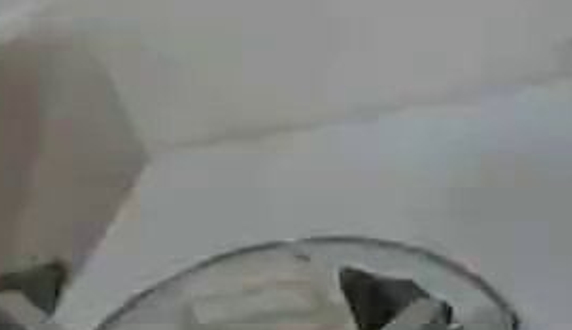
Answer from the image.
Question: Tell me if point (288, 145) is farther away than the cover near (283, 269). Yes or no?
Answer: Yes.

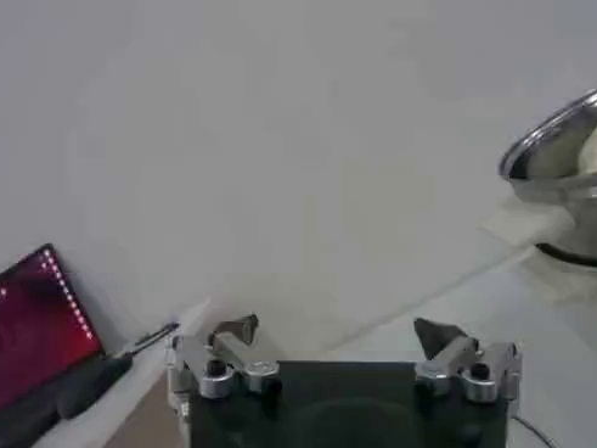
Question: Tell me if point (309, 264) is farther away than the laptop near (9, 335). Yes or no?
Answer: No.

